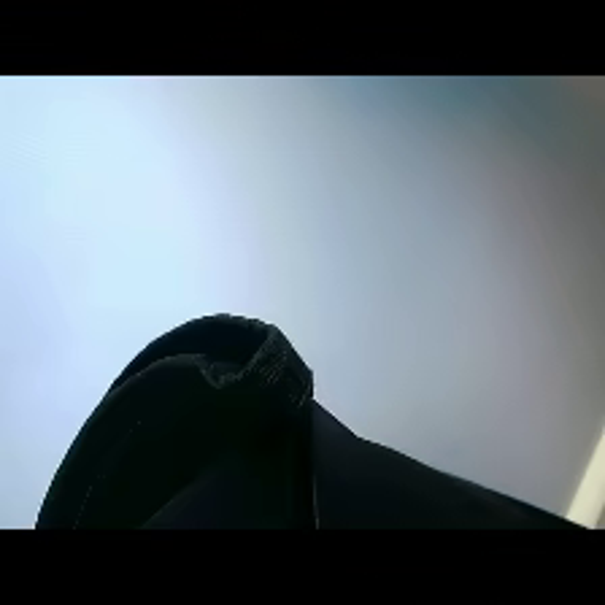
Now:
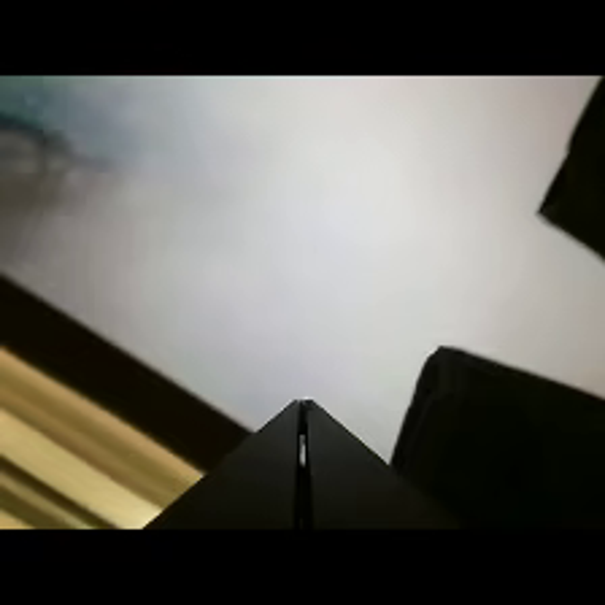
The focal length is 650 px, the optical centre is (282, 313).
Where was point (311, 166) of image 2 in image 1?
out of view
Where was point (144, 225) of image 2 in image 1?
out of view
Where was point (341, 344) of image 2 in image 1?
out of view
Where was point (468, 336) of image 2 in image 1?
out of view
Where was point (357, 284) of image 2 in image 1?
out of view
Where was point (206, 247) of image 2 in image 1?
out of view
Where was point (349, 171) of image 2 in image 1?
out of view
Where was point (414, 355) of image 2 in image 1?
out of view
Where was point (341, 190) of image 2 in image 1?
out of view
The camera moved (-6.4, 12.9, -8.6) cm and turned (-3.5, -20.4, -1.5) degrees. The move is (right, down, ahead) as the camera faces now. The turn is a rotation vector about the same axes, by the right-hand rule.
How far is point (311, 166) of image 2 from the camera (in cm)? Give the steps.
Match in image 1: out of view, so can't triangulate
Estimated depth ≈ 37.8 cm
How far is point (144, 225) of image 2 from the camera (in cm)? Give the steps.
Match in image 1: out of view, so can't triangulate
Estimated depth ≈ 38.0 cm
